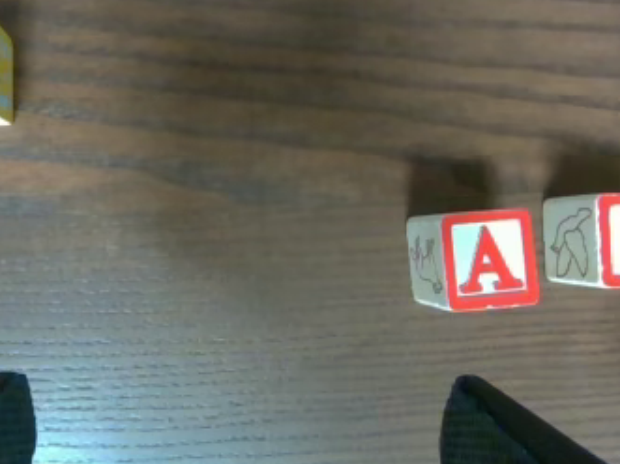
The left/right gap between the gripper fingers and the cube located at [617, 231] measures 12.1 cm to the right.
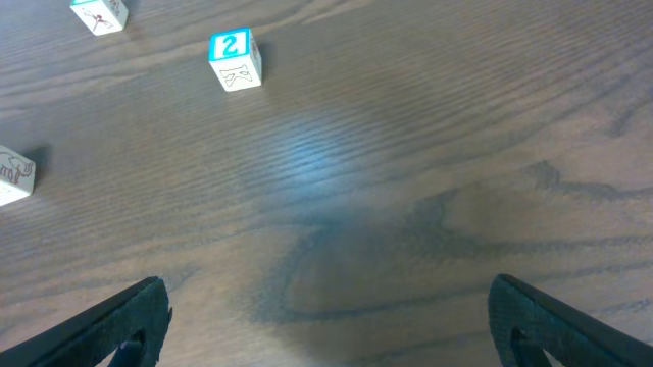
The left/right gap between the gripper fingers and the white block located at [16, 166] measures 21.6 cm to the left.
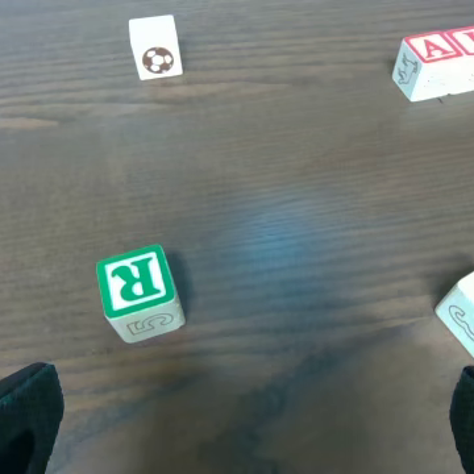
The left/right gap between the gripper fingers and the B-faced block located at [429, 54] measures 11.2 cm to the right.
